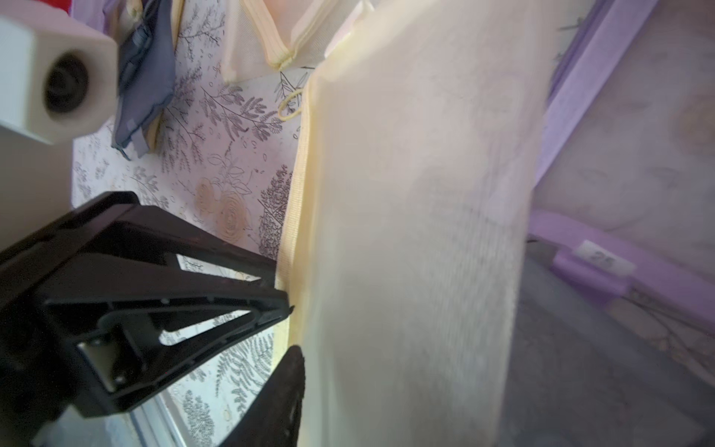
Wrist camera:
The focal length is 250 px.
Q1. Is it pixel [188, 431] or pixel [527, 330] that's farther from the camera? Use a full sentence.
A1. Measured from the camera, the farther of pixel [188, 431] and pixel [527, 330] is pixel [188, 431].

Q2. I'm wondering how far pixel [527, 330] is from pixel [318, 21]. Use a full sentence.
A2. Measured in 3D, the distance from pixel [318, 21] to pixel [527, 330] is 170 millimetres.

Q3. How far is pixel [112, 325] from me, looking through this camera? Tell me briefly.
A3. Pixel [112, 325] sits 94 millimetres from the camera.

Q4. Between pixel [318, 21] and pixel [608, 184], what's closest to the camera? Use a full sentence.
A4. Of pixel [318, 21] and pixel [608, 184], the lower depth value goes to pixel [608, 184].

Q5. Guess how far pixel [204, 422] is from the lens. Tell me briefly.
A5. The photo places pixel [204, 422] at a depth of 209 millimetres.

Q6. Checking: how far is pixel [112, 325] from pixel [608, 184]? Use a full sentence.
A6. The direct distance between pixel [112, 325] and pixel [608, 184] works out to 186 millimetres.

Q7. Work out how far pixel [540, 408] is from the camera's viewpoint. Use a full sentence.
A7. The estimated depth of pixel [540, 408] from the camera is 95 millimetres.

